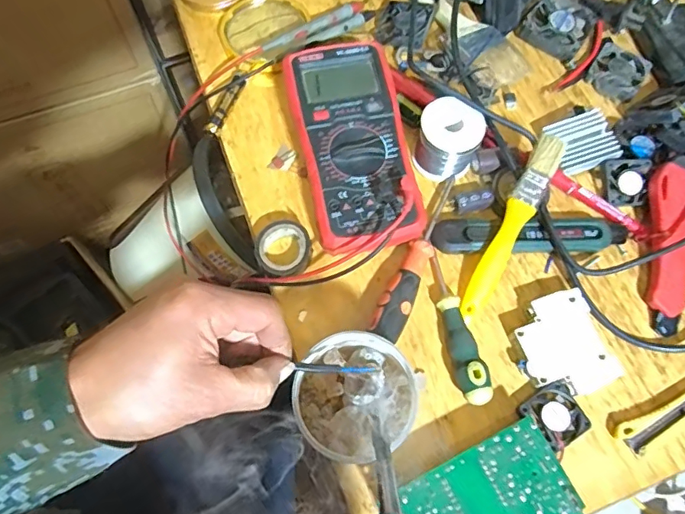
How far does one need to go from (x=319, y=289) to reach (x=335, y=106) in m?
0.154

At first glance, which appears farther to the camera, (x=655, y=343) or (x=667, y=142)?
(x=667, y=142)

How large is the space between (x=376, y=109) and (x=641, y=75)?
0.898 feet

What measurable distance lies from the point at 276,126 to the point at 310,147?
77 millimetres

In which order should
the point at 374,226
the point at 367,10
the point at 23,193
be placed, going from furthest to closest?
the point at 23,193 → the point at 367,10 → the point at 374,226

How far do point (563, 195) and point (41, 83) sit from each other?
58.6 centimetres

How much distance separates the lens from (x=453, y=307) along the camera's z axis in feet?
1.322

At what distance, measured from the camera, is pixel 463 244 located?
42.7 centimetres

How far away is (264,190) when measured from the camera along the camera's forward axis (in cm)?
45.8

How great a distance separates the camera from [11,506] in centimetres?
27.5

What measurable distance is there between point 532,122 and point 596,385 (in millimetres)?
247

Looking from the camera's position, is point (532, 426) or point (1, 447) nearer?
point (1, 447)

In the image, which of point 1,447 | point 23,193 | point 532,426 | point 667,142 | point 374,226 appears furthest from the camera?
point 23,193

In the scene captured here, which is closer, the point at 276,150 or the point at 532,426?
the point at 532,426

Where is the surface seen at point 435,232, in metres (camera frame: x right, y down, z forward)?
(0.078, -0.021, 0.432)

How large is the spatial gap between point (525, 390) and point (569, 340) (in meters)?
0.051

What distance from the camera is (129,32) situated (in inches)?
23.60

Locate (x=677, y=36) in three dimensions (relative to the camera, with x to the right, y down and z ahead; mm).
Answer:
(325, -214, 499)

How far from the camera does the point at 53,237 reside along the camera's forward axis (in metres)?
0.852

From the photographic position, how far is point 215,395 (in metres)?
0.274

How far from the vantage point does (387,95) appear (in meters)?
0.439

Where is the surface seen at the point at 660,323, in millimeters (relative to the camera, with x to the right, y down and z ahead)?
(254, 54, 413)

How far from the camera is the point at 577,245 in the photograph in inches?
17.08
